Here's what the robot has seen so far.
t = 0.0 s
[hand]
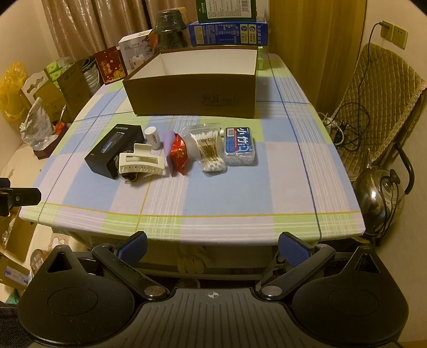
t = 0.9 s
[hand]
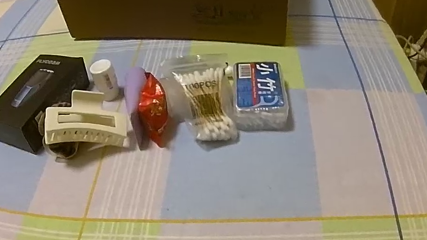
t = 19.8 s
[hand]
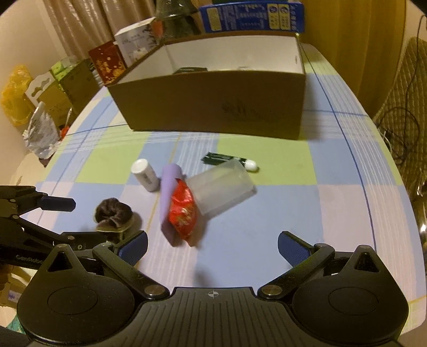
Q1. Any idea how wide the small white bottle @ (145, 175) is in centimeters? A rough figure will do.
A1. 3 cm

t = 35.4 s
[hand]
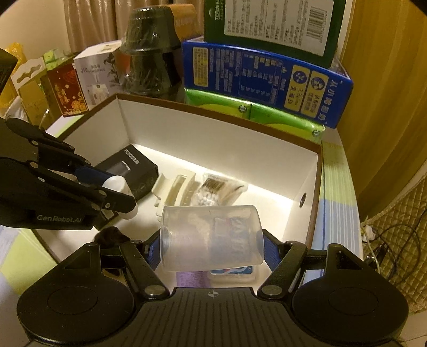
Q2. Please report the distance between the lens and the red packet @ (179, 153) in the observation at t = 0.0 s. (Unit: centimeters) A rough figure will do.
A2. 35 cm

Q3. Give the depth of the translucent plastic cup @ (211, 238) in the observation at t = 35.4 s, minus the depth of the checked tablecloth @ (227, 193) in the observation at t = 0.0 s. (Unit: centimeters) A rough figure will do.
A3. -22 cm

